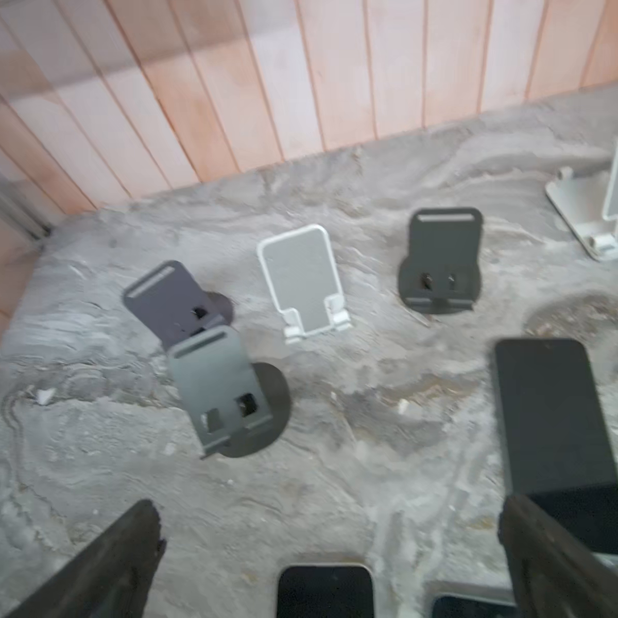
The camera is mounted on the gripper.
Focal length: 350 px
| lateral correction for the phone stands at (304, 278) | left |
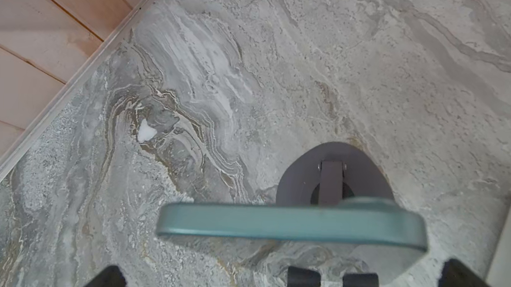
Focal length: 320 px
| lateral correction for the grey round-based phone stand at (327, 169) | right |
